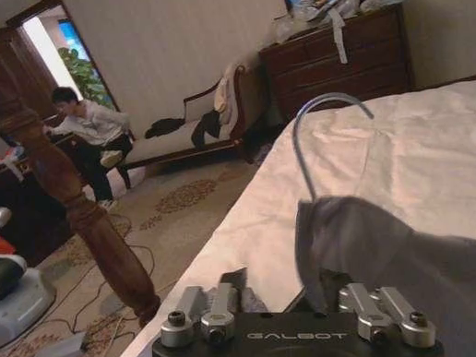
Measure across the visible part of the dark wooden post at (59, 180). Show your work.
Physical size ≈ 8.2 cm
Endpoints: (46, 190), (76, 169)
Size in the image = sqrt((76 - 46)^2 + (190 - 169)^2) = 37 px
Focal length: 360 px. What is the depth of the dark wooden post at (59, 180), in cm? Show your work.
Depth = focal length * physical size / size in the image = 360 * 8.2 / 37 = 79.8 cm
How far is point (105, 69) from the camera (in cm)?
420.0
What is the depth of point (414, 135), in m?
1.157
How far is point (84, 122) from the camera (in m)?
3.549
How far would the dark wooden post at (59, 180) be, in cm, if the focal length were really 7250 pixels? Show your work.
Depth = focal length * physical size / size in the image = 7250 * 8.2 / 37 = 1606.8 cm
